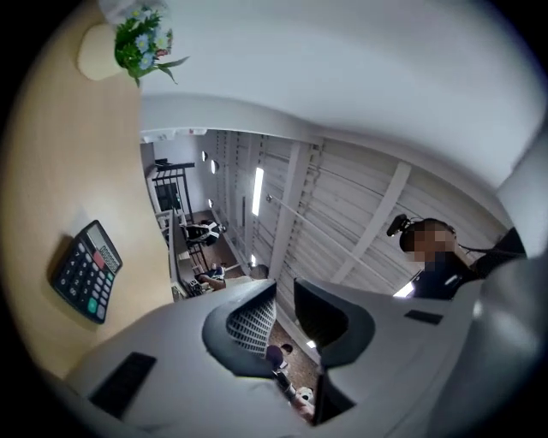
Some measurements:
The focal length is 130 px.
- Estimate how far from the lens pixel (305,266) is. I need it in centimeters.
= 316.8
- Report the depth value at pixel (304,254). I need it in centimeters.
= 309.9
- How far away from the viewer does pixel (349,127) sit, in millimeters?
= 1133
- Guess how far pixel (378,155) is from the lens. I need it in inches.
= 56.7
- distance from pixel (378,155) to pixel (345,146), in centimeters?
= 53.9
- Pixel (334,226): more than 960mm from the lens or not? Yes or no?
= Yes
